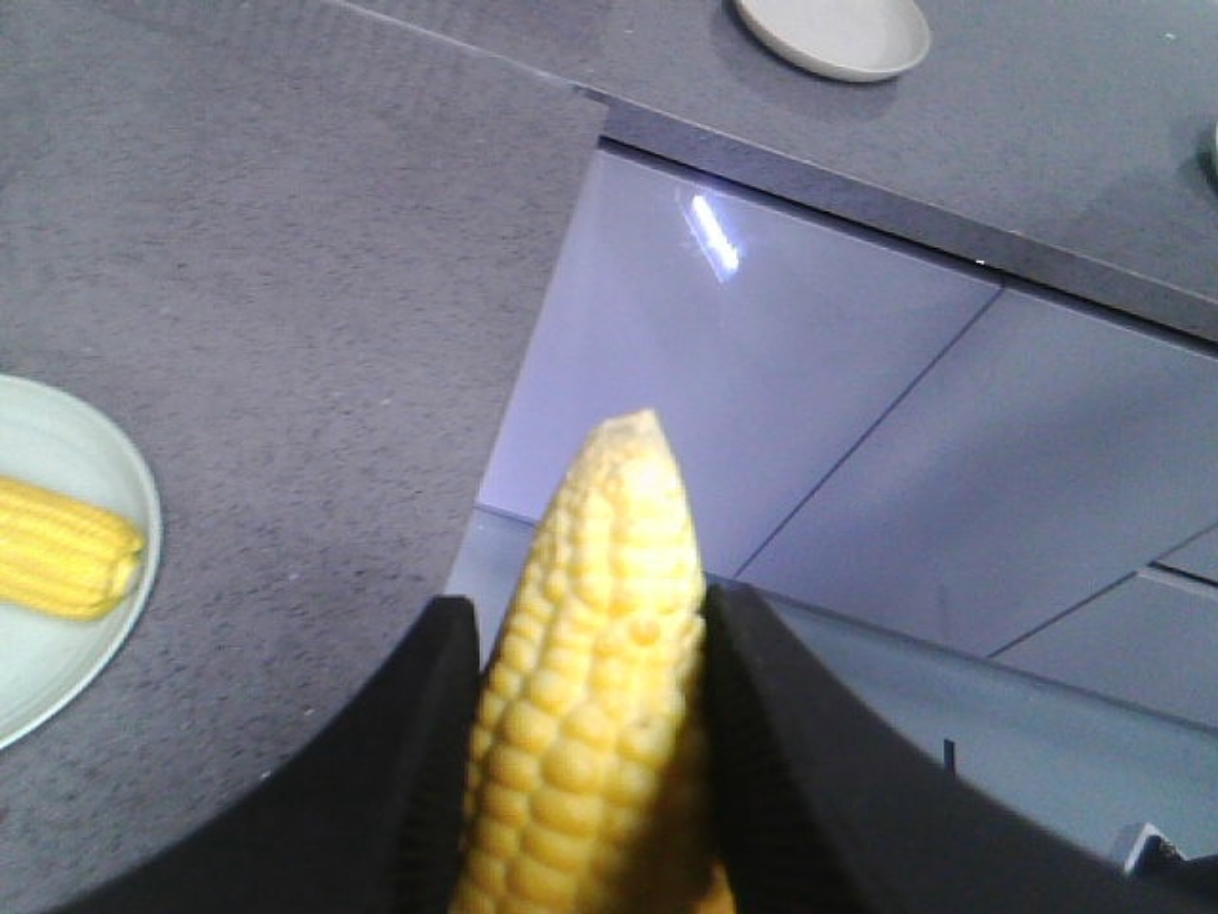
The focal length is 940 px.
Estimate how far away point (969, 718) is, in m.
1.49
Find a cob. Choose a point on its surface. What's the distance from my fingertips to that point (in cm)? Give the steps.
Where the fingertips would meet: at (594, 649), depth ≈ 12.0 cm
Cob: at (69, 553), depth ≈ 40.3 cm
Ahead = object depth - fingertip depth = 40.3 - 12.0 = 28.3 cm
Right of the fingertips ≈ -22.3 cm
Down from the fingertips ≈ 2.9 cm
Total distance = √(ahead² + right² + down²) = √(28.3² + (-22.3)² + 2.9²) = 36.1 cm
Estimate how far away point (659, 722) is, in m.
0.09
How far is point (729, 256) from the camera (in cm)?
87.4
